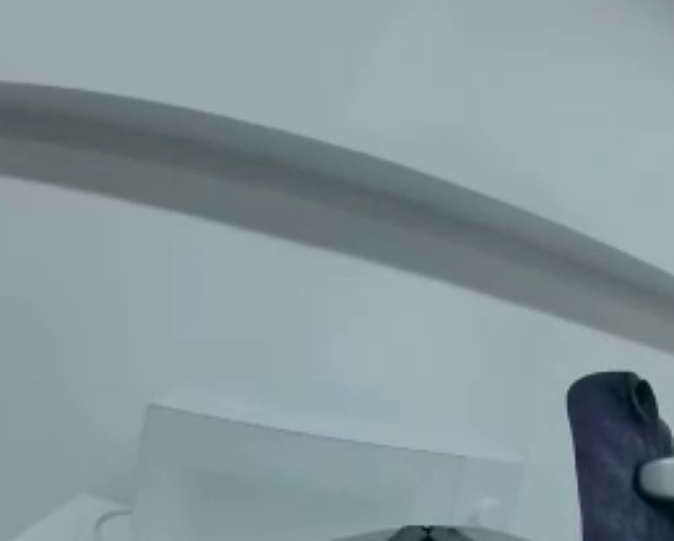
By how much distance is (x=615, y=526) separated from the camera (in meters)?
0.15

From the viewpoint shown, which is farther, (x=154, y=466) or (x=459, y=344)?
(x=459, y=344)

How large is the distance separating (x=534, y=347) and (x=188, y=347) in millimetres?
810

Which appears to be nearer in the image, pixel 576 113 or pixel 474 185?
pixel 474 185

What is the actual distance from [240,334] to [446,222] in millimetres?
540

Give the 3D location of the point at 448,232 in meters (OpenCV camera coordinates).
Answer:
(0.267, -0.096, 0.929)

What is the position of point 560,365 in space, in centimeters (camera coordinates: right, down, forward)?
(57.1, 23.6, 87.7)

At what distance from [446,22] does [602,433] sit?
987mm

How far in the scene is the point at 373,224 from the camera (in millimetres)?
917

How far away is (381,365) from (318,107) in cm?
55.3

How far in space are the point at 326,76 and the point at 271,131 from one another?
6.46 inches

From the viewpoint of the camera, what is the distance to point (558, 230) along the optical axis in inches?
31.75

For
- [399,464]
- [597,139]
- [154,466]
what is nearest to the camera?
[154,466]

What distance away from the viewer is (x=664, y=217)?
827mm

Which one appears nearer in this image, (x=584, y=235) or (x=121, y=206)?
(x=584, y=235)

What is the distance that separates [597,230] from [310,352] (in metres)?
0.71

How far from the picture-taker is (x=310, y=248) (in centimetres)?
89.2

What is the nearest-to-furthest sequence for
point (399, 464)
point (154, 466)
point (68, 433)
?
point (154, 466) < point (399, 464) < point (68, 433)

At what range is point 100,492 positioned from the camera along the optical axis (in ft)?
2.40

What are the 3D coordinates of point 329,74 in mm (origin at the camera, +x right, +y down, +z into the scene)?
(-26, -408, 804)

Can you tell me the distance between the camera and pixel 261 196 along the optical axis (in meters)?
0.91

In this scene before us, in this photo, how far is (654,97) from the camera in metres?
0.92

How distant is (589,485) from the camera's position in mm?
174
